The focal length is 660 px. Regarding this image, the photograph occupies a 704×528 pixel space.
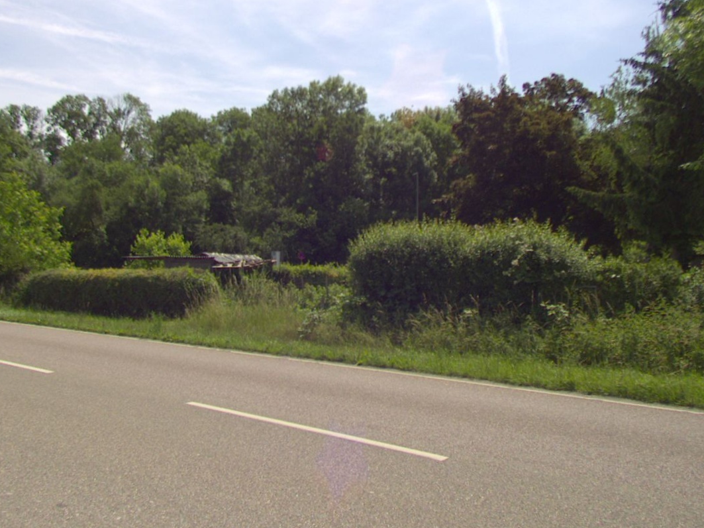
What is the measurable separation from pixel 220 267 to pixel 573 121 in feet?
63.9

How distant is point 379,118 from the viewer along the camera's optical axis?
225ft

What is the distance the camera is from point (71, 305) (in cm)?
2194

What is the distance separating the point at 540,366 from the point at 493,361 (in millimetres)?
694

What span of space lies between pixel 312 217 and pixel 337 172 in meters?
7.06

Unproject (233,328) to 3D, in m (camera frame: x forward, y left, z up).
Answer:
(14.89, 2.71, -1.44)

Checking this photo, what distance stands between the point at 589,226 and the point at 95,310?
25.8 m

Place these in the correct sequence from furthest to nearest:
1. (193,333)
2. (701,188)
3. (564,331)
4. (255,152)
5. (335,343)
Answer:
(255,152), (701,188), (193,333), (335,343), (564,331)

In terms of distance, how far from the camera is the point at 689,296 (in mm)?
10637

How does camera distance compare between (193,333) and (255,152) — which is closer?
(193,333)

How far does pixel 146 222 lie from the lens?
5990cm

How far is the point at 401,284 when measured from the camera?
44.1ft

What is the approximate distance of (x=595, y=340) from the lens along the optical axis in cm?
1000

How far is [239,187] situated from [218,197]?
373 cm

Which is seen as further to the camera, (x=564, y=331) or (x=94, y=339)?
(x=94, y=339)

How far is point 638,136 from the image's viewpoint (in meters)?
29.1

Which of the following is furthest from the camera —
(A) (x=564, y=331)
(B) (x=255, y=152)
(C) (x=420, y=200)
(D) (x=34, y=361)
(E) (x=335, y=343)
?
(B) (x=255, y=152)

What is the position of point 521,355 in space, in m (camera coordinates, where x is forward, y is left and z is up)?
(10.33, -2.56, -1.35)

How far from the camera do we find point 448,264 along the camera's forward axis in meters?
12.8

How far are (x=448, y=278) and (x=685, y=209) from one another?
18.7 metres

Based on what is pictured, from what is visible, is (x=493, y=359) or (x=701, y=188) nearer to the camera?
(x=493, y=359)

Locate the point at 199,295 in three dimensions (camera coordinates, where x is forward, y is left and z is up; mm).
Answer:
(17572, 4107, -839)

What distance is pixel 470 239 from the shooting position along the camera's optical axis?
12996 mm
